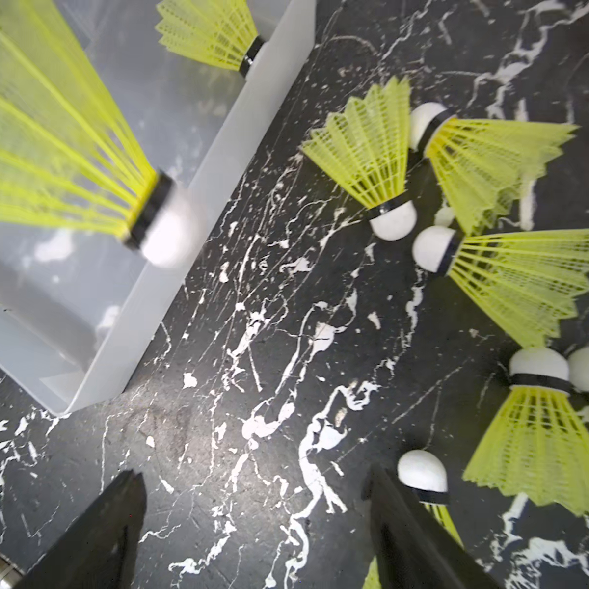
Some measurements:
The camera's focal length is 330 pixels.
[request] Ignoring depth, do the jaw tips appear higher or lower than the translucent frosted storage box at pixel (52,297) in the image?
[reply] Lower
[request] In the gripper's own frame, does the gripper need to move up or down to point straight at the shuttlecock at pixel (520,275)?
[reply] Up
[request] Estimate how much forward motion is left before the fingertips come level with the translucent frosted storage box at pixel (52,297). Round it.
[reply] About 17 cm
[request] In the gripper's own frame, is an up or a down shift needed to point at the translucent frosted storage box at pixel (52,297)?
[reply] Down
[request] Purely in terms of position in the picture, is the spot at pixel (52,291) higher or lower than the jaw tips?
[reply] Higher
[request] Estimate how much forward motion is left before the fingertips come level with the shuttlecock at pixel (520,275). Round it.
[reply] About 9 cm
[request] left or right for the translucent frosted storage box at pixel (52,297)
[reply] Left
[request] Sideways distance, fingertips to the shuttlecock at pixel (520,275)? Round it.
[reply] Right: 13 cm
